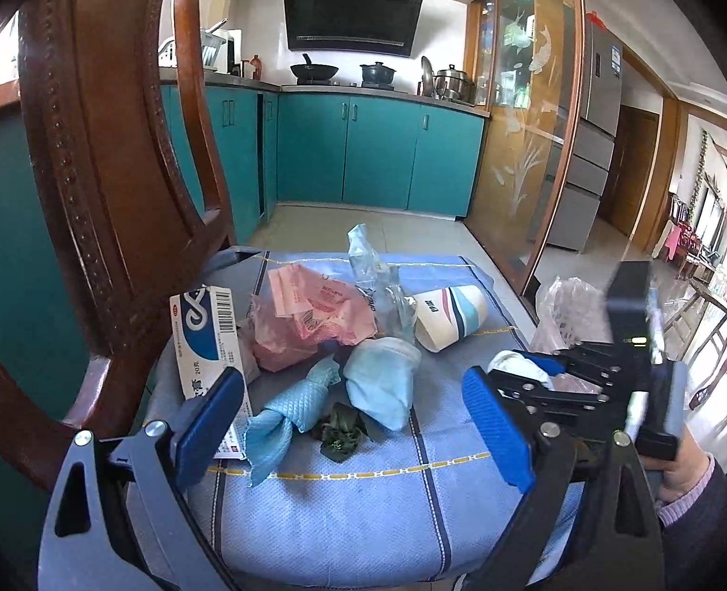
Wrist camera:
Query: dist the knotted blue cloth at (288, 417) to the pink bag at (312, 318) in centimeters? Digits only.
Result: 8.5
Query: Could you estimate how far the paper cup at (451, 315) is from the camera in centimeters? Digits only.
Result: 30.3
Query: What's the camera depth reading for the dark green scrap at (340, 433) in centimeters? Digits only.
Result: 21.1
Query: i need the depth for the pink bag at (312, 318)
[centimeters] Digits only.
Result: 24.1
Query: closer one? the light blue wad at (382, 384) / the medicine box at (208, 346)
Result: medicine box
